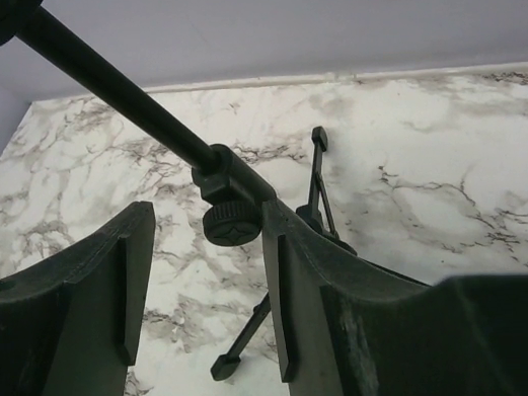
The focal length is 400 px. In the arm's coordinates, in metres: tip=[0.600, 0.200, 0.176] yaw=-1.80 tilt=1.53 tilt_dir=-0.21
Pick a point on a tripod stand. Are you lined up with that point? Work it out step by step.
Tripod stand: at (226, 364)
Going straight down, the gripper lands at: (207, 211)
Gap right in the picture ≈ -0.082 m, ignoring height (the point only appears right of the landing spot because of the viewpoint)
Gap up in the picture ≈ -0.022 m
Picture right, in the arm's axes = (cos(yaw), sin(yaw)) = (cos(-1.80), sin(-1.80)) = (-0.227, -0.974)
Picture up, in the arm's axes = (-sin(yaw), cos(yaw)) = (0.974, -0.227)
Move = gap right · picture right + gap up · picture up = -0.082 · (-0.227, -0.974) + (-0.022) · (0.974, -0.227) = (-0.003, 0.085) m
New position = tip + move = (0.600, 0.200) + (-0.003, 0.085) = (0.597, 0.285) m
Distance to move = √((-0.003)² + 0.085²) = 0.085 m
Lined up (within 0.02 m)? 0.085 ≥ 0.02, so no
